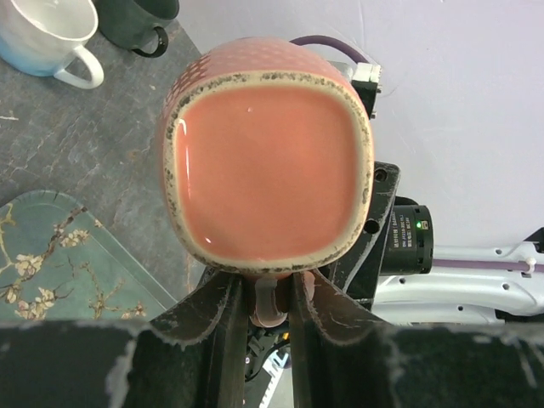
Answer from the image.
the handle at pixel x=270, y=304 depth (from camera):
122 millimetres
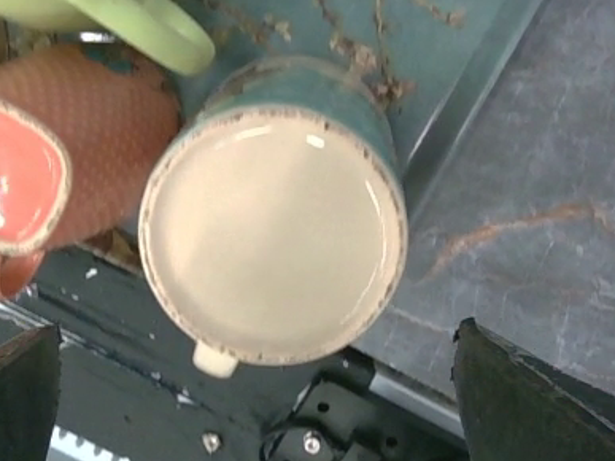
the teal mug at pixel x=274, y=232 depth (from camera):
187 millimetres
